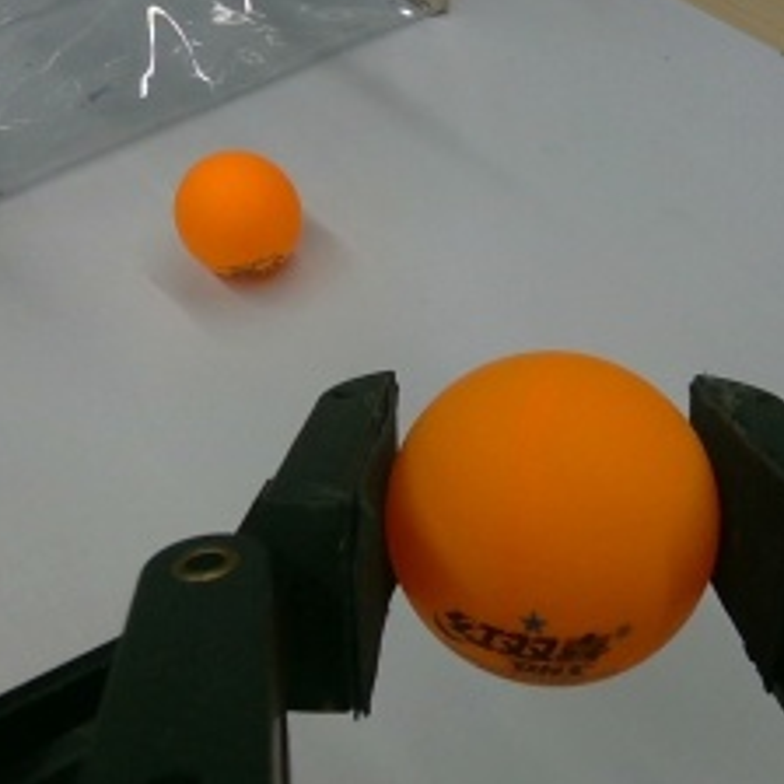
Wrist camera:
Check whether the ball at pixel (239,208) measures more than 0.7 inches from side to side. Answer yes or no. Yes
